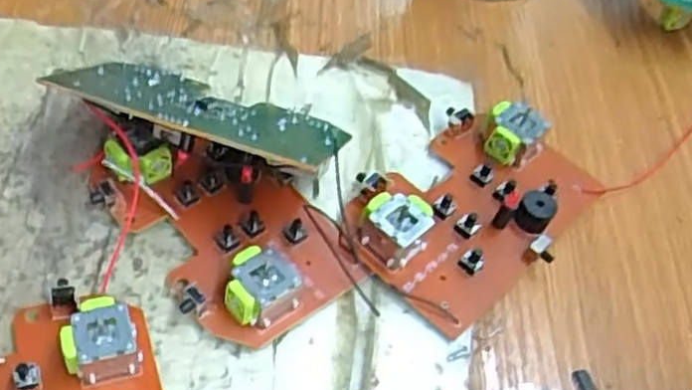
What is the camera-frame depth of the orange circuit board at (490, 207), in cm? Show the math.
Edges: (540, 114), (376, 278)
Real span parallel to the image plane ≈ 7.7 cm
Span in the image = sqrt((540 - 376)^2 + (278 - 114)^2) = 232 px
Focal length ≈ 730 px
Depth = focal length * real span / span in the image = 730 * 7.7 / 232 = 24.2 cm
